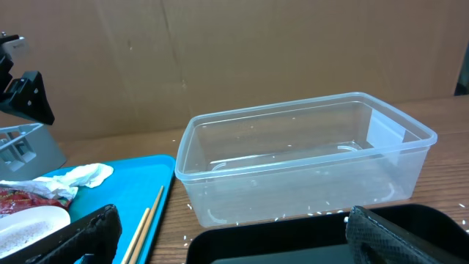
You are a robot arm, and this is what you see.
> Move the end effector until it points at the wooden chopstick @ [142, 237] — how far in each direction, sideways and vertical, in centimetres?
12.2 to the left, 19.2 down
> The wooden chopstick @ [142, 237]: how far in front of the fingers, along the direction the hand points, in centimetres? Leave out the unit.
15.8
